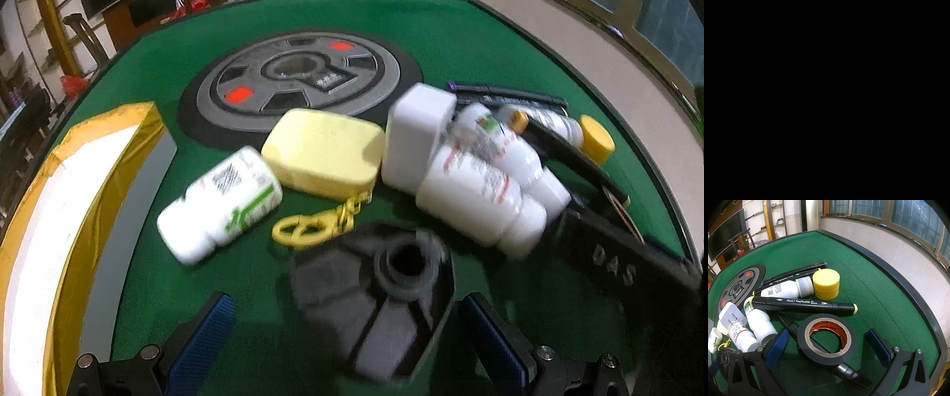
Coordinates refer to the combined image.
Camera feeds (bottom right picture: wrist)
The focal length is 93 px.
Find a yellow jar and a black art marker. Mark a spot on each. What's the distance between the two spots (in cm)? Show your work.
Yellow jar: at (826, 284), depth ≈ 12.0 cm
Black art marker: at (805, 305), depth ≈ 10.6 cm
Gap in the image plane ≈ 3.6 cm
Depth gap = 12.0 - 10.6 = 1.4 cm
Straight-line distance = √(gap in the image plane² + depth gap²) = √(3.6² + 1.4²) = 3.9 cm
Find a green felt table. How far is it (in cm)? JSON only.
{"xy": [867, 290], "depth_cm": 15.8}
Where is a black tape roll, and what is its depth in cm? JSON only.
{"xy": [827, 339], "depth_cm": 10.9}
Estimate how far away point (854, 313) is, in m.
0.125
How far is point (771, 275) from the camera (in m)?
0.189
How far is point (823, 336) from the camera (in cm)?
11.2
